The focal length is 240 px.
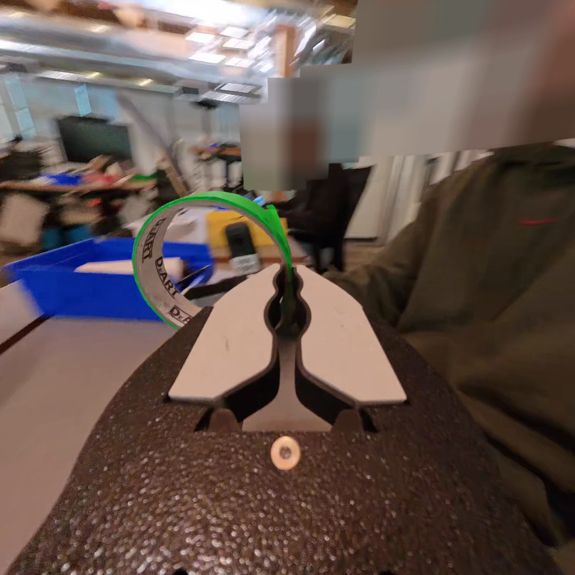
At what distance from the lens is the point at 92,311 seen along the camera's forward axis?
1.466ft

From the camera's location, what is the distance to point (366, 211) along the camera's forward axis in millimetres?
4204

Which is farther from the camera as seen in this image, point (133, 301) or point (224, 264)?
point (224, 264)

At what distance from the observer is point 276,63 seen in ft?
13.08

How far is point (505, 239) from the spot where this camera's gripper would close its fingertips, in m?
0.32

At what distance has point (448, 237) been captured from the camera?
1.211 ft

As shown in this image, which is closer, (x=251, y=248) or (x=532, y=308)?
(x=532, y=308)

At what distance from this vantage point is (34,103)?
4.79 meters

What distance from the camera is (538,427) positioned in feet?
0.81

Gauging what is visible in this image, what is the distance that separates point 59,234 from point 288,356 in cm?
355.3

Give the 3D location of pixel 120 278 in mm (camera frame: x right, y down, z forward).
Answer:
(-282, -15, 407)

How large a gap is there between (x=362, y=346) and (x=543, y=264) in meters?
0.32

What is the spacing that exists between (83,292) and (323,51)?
13.550ft

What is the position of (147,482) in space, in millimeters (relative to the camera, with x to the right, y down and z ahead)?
(-26, 36, 45)

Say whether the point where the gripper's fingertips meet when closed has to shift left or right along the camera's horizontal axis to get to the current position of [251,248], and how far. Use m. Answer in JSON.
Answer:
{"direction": "left", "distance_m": 0.056}

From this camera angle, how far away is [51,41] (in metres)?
4.12

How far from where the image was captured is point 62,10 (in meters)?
4.00

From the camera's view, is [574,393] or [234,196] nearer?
[234,196]

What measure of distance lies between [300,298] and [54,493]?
0.30 metres

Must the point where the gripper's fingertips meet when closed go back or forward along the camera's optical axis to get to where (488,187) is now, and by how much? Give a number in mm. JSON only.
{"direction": "forward", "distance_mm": 190}

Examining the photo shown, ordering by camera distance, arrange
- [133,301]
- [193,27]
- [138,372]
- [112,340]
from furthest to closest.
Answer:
[193,27], [133,301], [112,340], [138,372]

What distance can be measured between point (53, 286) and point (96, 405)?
0.846ft

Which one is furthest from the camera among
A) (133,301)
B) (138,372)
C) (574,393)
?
(133,301)

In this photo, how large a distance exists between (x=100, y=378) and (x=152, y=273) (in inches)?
11.25

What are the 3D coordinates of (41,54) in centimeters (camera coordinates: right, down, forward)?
(-438.5, -415.6, 429.4)

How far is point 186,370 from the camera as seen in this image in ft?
0.23

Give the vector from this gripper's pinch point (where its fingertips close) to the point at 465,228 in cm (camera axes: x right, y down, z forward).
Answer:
(25.7, -7.4, 20.5)
